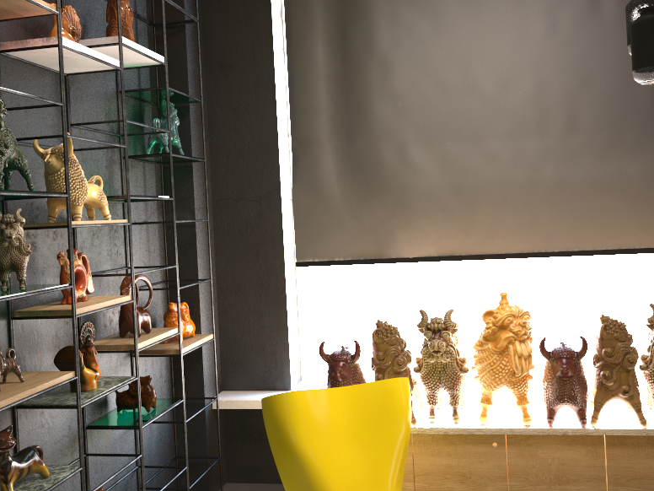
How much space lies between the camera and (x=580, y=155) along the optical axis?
4.13m

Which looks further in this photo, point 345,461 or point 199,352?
point 199,352

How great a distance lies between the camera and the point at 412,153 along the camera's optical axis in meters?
4.29

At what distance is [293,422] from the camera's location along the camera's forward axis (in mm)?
3017

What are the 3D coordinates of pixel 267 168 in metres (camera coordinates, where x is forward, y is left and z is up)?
(4.47, 0.36, 0.46)

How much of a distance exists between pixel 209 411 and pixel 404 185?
5.67 feet

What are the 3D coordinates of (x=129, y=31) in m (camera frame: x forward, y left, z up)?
(3.37, 0.91, 0.98)

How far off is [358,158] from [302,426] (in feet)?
6.03

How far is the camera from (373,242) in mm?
4382

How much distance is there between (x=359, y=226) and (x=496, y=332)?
3.74ft

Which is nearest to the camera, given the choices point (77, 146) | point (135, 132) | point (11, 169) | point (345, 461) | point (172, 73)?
point (11, 169)

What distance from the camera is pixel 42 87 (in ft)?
10.1

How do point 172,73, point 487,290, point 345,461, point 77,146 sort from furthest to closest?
point 487,290 → point 172,73 → point 77,146 → point 345,461

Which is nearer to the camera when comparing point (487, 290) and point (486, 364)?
point (486, 364)

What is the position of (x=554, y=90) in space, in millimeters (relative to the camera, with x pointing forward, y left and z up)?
(4142, -1271, 863)

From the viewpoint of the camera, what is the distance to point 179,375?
14.2 feet

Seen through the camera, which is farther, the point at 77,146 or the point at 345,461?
the point at 77,146

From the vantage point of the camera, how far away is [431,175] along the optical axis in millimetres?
4272

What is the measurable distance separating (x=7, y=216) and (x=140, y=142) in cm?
161

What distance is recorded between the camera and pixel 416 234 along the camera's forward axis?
4.30 m

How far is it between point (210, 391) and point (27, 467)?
1863 millimetres

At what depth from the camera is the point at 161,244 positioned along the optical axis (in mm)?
4217

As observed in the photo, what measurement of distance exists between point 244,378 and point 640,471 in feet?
7.28
